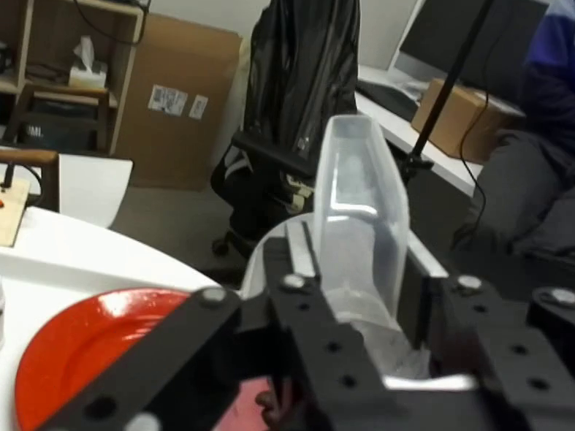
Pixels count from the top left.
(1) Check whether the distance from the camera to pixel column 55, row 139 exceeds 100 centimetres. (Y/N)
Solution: Y
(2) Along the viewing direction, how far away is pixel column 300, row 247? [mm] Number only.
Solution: 150
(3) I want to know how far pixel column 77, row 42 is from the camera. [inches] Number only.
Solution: 89.1
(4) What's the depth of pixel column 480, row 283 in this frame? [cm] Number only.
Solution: 13.4
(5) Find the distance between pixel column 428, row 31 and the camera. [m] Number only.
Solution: 2.496
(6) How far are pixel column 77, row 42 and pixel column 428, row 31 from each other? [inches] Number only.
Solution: 62.3
